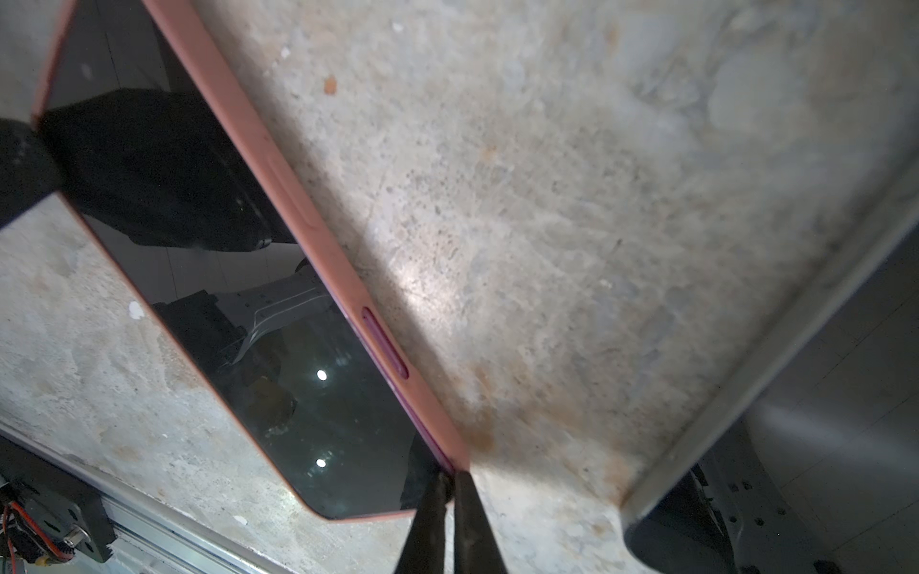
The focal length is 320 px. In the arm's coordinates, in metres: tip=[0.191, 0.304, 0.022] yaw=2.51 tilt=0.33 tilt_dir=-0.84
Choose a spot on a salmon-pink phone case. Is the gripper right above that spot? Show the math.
Salmon-pink phone case: pixel (438, 425)
Spot straight below the gripper: (451, 458)
Offset right in the image ≈ -0.002 m
Offset up in the image ≈ 0.017 m
Image right, in the arm's axes = (cos(yaw), sin(yaw)) = (cos(2.51), sin(2.51)) = (-0.807, 0.590)
Image up, in the arm's axes = (-sin(yaw), cos(yaw)) = (-0.590, -0.807)
Move = offset right × image right + offset up × image up = -0.002 × (-0.807, 0.590) + 0.017 × (-0.590, -0.807) = (-0.008, -0.015) m
Target = tip + move = (0.191, 0.304) + (-0.008, -0.015) = (0.183, 0.289) m
Distance to move = √((-0.008)² + (-0.015)²) = 0.017 m
Lined up (within 0.02 m)? 0.017 < 0.02, so yes
